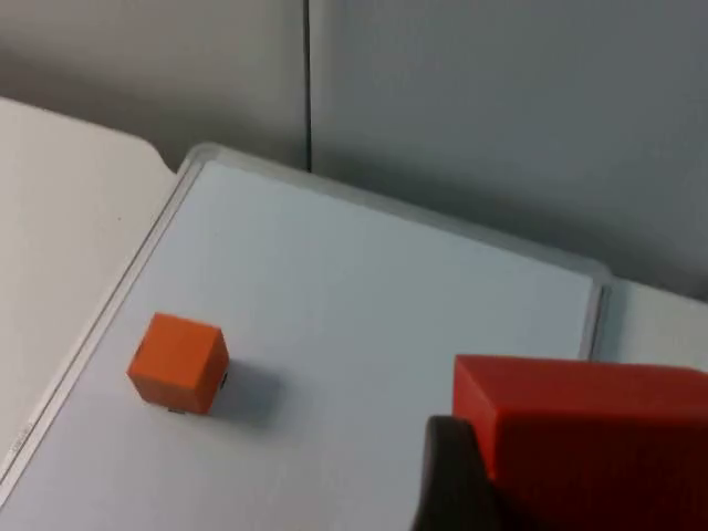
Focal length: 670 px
Q1. With x counting up from the image's left edge, would assigning the red cube seen at (587, 438)'s x to the orange cube seen at (177, 362) by mistake give an x that is too small or too large?
A1. too large

Q2. When shrinking the frame from the left edge only, which survives the crop longest, the red cube seen at (587, 438) or the orange cube seen at (177, 362)?
A2. the red cube

Q3. If the orange cube seen at (177, 362) and the red cube seen at (587, 438) were towed in a line straight toward the camera, would the red cube seen at (587, 438) be in front?
A3. yes

